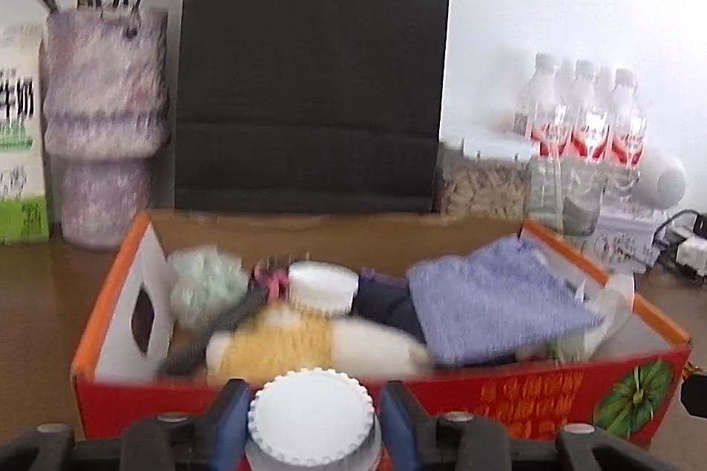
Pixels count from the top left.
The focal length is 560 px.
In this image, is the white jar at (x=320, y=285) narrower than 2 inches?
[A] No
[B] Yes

B

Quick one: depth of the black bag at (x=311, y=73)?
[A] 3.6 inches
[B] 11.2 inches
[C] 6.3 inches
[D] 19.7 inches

D

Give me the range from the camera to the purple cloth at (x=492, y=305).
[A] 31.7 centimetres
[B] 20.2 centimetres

A

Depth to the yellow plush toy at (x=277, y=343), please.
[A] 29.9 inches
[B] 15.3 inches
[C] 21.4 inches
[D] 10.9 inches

D

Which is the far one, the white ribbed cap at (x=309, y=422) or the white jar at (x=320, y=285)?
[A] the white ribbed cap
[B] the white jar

B

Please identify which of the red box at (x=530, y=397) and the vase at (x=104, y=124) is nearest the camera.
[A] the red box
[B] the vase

A

